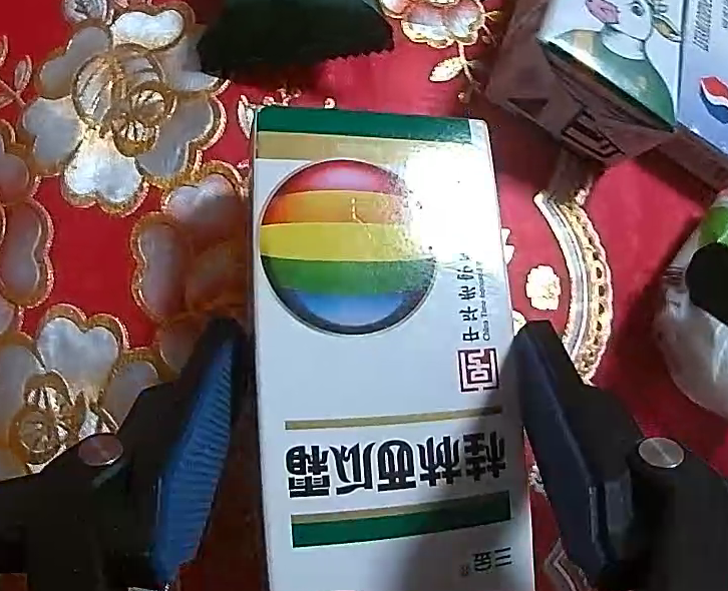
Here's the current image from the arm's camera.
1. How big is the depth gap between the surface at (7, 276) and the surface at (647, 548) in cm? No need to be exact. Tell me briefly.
By about 6 cm.
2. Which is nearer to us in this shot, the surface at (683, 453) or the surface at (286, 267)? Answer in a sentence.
The surface at (683, 453) is nearer the lens.
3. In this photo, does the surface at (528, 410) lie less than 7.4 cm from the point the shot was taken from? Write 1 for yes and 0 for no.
0
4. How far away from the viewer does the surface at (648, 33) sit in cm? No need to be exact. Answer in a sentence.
The surface at (648, 33) sits about 15 cm away.
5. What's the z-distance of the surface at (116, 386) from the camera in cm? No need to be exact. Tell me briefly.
Somewhere near 13 cm.
